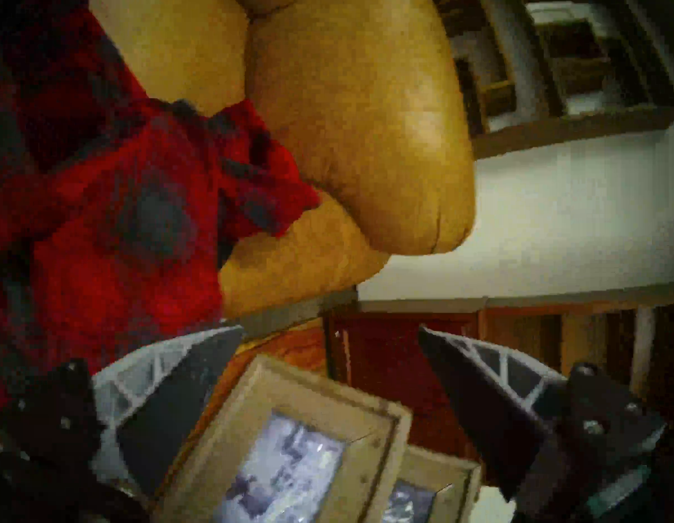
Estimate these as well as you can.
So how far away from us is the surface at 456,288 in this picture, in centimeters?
Approx. 149.0 centimeters

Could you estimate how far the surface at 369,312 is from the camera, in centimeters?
Approx. 136.6 centimeters

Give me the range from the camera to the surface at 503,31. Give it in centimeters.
Approx. 122.9 centimeters

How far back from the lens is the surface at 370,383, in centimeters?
Approx. 135.6 centimeters

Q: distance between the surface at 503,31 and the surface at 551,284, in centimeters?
Approx. 139.4 centimeters

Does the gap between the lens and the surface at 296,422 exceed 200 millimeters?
Yes

